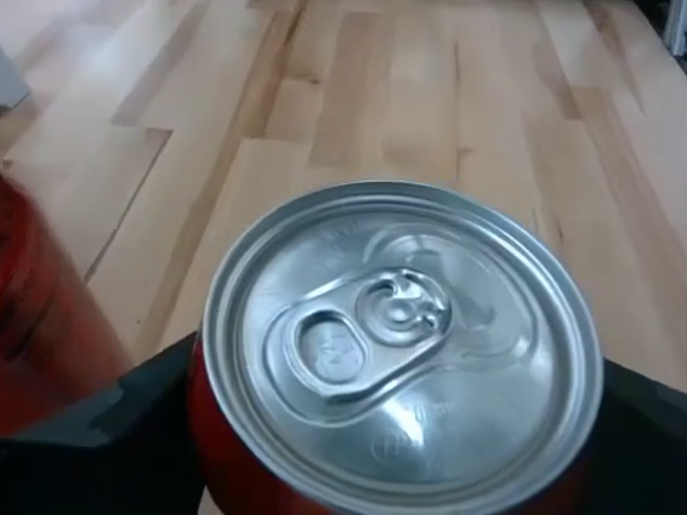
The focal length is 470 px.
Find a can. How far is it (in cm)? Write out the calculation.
Position in the image: (395, 394)
Opposite edges: (198, 348), (598, 348)
Span in pixels = 598 - 198 = 400 px
Actual span ≈ 6.3 cm
Depth = focal length · actual span / span in pixels = 470 · 6.3 / 400 = 7.4 cm
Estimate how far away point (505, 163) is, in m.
0.281
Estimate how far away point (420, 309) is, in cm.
7.7
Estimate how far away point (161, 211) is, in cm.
24.3
